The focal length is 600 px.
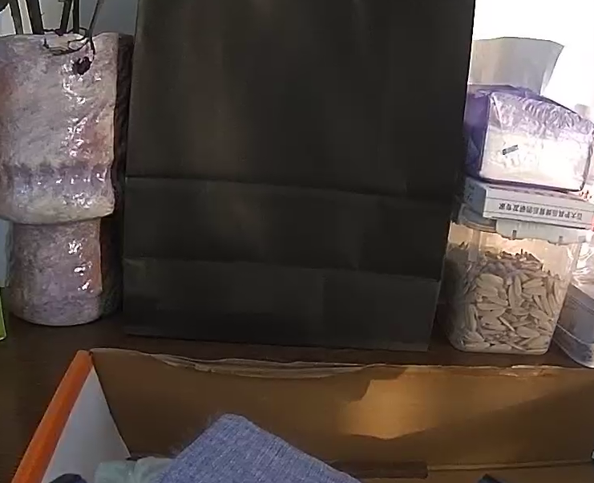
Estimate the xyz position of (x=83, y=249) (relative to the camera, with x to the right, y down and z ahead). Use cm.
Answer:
(-17.3, 0.4, 46.7)

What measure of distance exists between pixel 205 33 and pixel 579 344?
1.327 ft

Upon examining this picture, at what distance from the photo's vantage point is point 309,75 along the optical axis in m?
0.436

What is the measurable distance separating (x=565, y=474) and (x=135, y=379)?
261 mm

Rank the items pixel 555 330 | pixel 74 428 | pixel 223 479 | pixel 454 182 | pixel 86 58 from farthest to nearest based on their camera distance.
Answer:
pixel 555 330
pixel 454 182
pixel 86 58
pixel 74 428
pixel 223 479

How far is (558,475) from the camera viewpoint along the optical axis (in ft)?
1.056

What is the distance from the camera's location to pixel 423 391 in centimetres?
30.9

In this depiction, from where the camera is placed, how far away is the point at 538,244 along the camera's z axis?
0.458 m

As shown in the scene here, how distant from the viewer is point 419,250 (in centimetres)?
46.3

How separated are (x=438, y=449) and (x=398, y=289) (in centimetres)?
17.0

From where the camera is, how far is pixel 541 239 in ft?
1.493

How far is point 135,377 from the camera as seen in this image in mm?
291

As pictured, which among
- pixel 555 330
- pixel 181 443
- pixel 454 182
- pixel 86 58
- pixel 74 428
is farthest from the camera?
pixel 555 330

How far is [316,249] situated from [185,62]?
17.5cm

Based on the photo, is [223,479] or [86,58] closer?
[223,479]

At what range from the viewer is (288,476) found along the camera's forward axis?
24.0 cm

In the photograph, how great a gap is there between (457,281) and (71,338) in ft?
1.046

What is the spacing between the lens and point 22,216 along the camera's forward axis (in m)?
0.427

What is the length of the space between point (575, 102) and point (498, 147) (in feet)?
0.638

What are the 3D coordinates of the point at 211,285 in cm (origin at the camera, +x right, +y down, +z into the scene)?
(-6.7, 3.4, 46.5)

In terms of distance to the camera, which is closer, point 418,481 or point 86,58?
point 418,481

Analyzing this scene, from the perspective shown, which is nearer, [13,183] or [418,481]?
[418,481]

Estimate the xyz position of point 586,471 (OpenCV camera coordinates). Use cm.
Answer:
(18.5, 13.9, 32.6)
